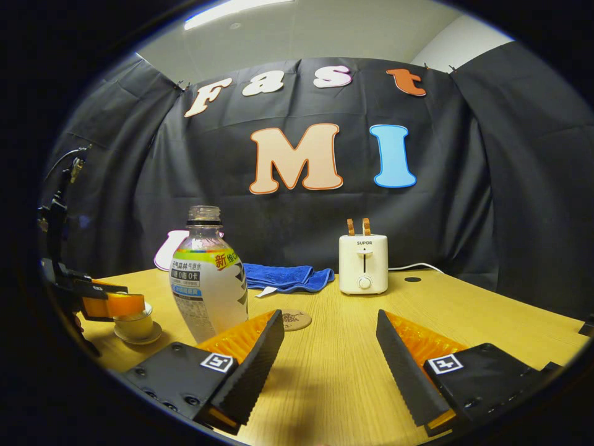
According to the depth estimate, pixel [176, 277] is 122 millimetres from the camera.
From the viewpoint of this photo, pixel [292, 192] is 766 millimetres away.
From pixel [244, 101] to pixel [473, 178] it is 1140 millimetres.
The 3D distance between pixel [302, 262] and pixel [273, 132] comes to 639 millimetres.
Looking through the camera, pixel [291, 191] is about 766 millimetres away.
